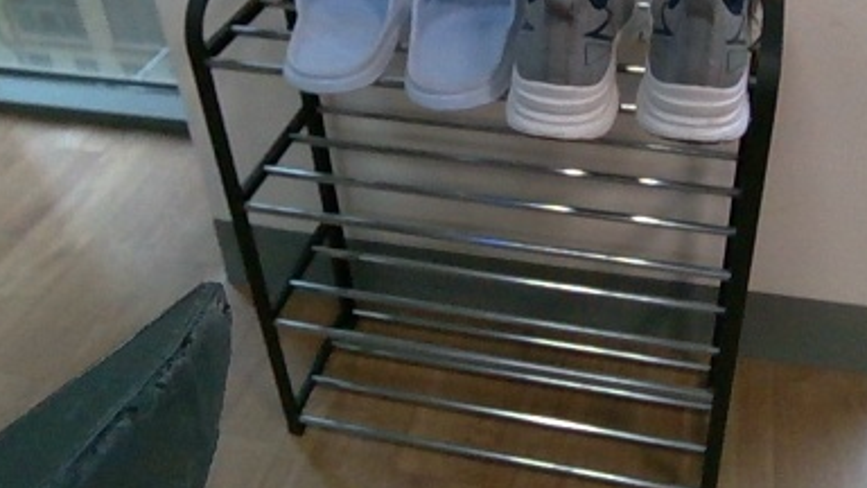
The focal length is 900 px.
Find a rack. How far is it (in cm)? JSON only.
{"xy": [572, 353], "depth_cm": 112.9}
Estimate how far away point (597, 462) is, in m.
1.011
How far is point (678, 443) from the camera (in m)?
1.009
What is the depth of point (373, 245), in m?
1.091
